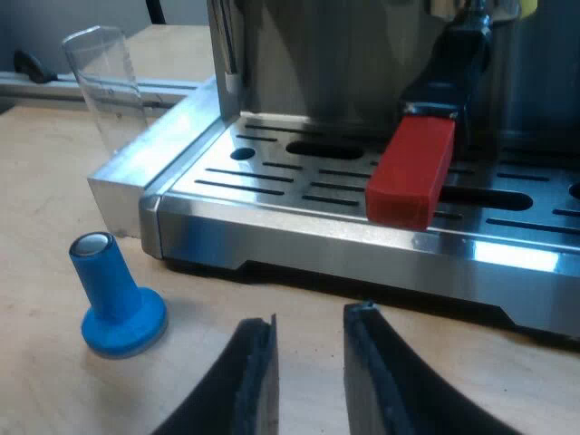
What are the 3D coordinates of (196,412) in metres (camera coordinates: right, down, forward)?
(-0.014, 0.025, 0.076)

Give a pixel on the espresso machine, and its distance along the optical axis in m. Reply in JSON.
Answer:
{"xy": [344, 63], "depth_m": 0.389}

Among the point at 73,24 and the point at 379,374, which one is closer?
the point at 379,374

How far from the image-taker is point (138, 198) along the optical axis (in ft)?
1.30

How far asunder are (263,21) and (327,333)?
8.78 inches

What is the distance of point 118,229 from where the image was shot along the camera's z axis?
0.43m

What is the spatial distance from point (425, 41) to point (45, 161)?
1.243ft

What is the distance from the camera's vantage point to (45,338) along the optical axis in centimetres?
35.2

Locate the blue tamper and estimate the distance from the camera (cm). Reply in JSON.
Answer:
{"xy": [113, 294], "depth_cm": 31.8}

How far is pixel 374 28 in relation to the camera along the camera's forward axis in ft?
1.20

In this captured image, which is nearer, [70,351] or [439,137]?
[439,137]

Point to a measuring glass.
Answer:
(104, 86)

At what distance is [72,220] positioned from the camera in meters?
0.46

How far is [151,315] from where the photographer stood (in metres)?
0.34

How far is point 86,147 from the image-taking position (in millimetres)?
557

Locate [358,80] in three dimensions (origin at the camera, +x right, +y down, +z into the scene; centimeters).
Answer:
(4.3, -10.4, 39.2)

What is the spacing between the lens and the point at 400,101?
20.7 cm

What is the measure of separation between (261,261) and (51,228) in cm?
20.6

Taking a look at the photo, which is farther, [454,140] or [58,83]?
[58,83]

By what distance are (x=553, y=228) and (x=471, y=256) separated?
0.05m
